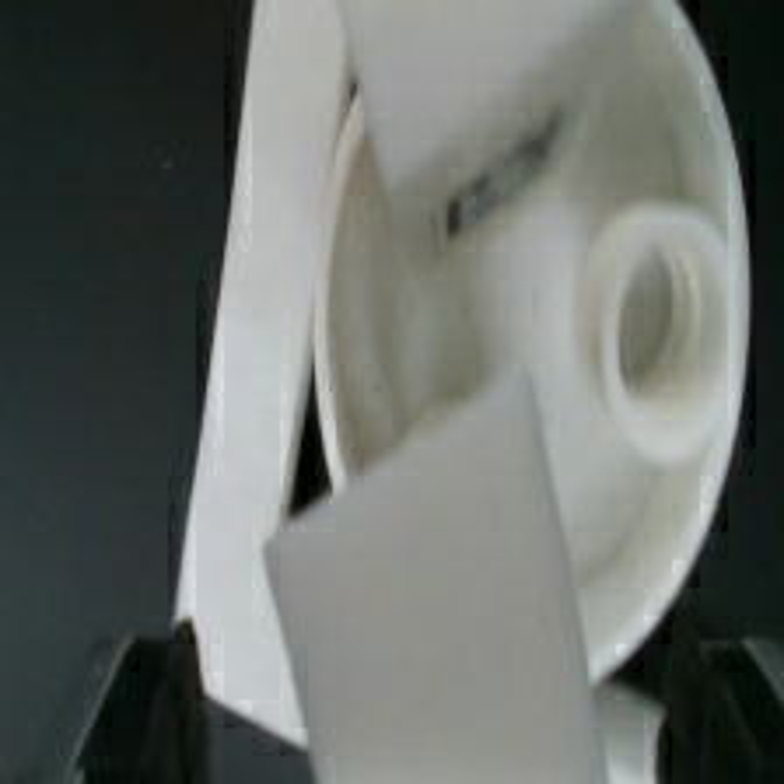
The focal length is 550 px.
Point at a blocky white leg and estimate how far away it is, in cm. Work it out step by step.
Location: (439, 596)
Endpoints: (283, 630), (568, 573)
Size in the image = √((568 - 283)² + (630 - 573)²) = 291 px
True size ≈ 3.7 cm
Depth = focal length × true size / size in the image = 550 × 3.7 / 291 = 7.0 cm
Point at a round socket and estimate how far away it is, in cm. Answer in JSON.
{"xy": [666, 334], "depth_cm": 15.3}
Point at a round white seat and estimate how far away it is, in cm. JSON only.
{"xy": [526, 246], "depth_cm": 15.1}
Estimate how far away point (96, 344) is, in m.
0.162
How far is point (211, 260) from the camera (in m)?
0.159
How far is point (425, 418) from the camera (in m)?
0.153
